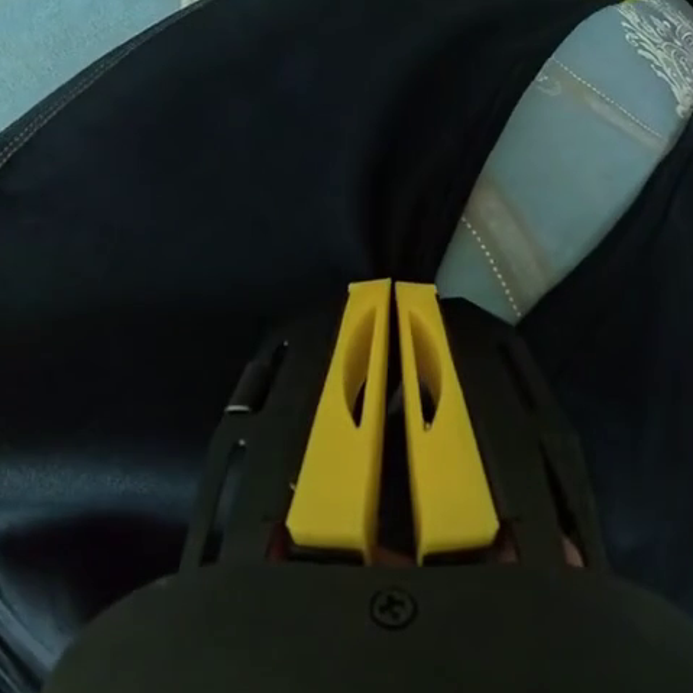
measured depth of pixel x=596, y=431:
22.5cm
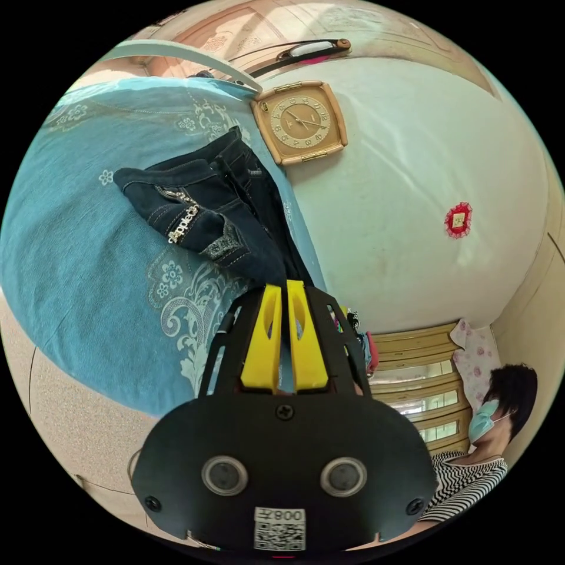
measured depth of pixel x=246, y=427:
4.3cm
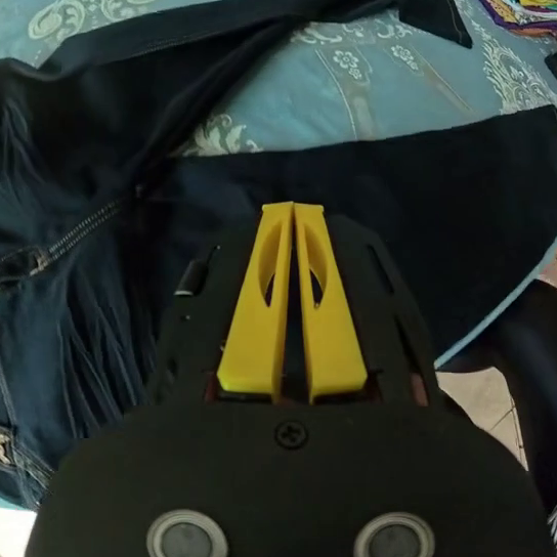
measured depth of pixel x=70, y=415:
27.4cm
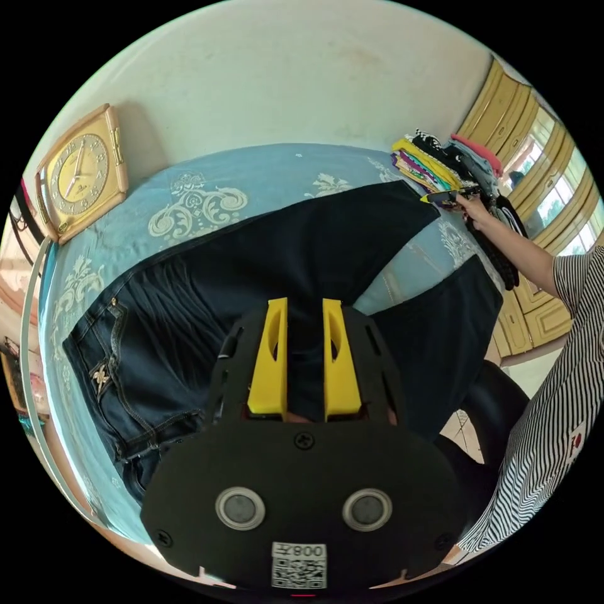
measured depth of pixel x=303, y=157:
57.2cm
